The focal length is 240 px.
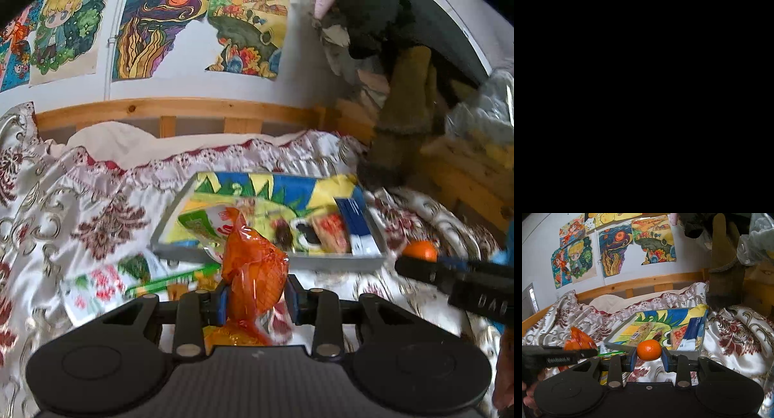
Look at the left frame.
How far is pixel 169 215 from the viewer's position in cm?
39.9

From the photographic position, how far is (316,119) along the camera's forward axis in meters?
0.758

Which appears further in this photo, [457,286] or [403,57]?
[403,57]

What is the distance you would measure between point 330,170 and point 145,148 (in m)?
0.476

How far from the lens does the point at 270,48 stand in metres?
0.623

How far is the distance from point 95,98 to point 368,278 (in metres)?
0.820

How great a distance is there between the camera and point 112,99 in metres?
0.542

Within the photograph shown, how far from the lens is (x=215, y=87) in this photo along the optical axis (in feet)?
2.123

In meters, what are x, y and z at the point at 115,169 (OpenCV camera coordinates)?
(-0.328, -0.121, 0.464)

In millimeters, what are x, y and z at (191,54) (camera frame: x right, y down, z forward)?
(-202, -503, 562)

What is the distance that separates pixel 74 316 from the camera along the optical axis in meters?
0.203

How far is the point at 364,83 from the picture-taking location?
0.517m

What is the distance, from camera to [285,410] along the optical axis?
0.039 metres

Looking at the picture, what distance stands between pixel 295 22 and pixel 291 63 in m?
0.163

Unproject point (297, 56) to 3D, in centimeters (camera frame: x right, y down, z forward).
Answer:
(13.0, -57.0, 66.2)

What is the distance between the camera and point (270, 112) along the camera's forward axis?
2.274ft

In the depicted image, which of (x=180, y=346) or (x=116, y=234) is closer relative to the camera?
(x=180, y=346)

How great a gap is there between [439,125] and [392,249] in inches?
13.39

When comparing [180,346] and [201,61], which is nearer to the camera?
[180,346]

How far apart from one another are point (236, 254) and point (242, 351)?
0.226 feet

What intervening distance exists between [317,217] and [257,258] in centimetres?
30.4

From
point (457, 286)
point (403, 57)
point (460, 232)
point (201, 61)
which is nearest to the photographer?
point (457, 286)

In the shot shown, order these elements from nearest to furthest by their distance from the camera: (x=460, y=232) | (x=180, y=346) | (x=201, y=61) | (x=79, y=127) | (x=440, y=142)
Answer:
(x=180, y=346) < (x=460, y=232) < (x=440, y=142) < (x=79, y=127) < (x=201, y=61)
